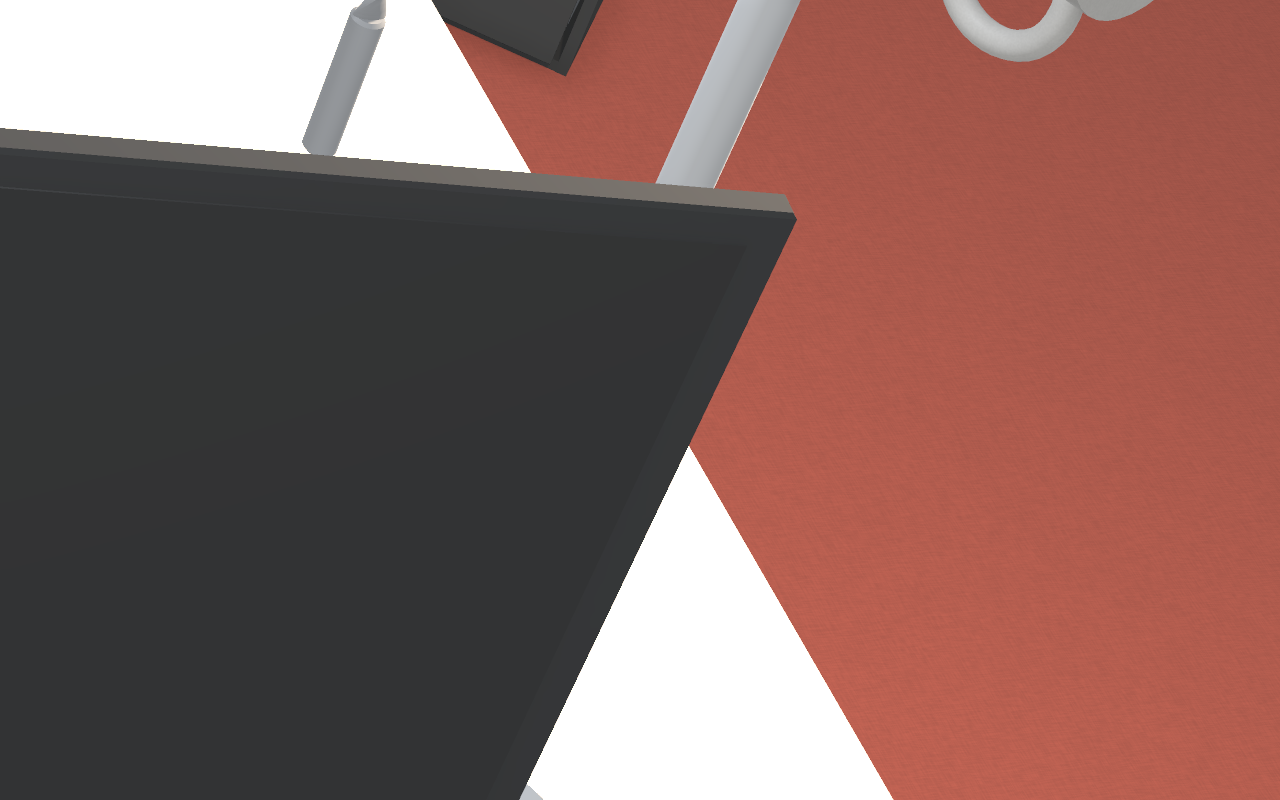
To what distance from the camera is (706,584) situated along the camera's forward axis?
4.907ft

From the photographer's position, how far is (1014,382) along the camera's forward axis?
326.4 cm

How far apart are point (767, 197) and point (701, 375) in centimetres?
4.7

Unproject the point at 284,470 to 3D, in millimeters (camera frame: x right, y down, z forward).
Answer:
(-76, 15, 875)

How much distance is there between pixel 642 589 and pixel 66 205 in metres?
0.695

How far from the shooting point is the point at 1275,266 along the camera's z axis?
3.527 metres

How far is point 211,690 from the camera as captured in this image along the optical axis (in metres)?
0.918

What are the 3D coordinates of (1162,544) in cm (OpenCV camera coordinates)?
(40.6, 11.2, 317.1)

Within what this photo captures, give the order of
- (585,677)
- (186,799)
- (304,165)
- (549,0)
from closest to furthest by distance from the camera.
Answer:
(304,165) < (186,799) < (585,677) < (549,0)

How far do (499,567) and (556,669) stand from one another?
0.042 m

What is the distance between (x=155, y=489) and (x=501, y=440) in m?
0.076

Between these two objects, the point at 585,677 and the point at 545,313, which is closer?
the point at 545,313

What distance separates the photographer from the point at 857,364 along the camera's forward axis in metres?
3.209

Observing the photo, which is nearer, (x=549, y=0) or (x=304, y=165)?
(x=304, y=165)

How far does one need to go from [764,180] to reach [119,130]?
5.922 feet

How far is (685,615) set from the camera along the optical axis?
4.851 ft

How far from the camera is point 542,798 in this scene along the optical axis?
1365mm

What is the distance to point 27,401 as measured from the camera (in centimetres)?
83.9

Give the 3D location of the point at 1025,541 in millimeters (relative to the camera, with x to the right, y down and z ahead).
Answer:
(294, 108, 3114)

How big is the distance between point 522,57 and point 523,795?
204.9 centimetres

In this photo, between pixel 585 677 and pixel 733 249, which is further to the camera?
pixel 585 677

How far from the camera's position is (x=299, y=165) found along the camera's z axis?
0.820 m

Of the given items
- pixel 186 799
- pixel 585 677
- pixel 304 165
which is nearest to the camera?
pixel 304 165
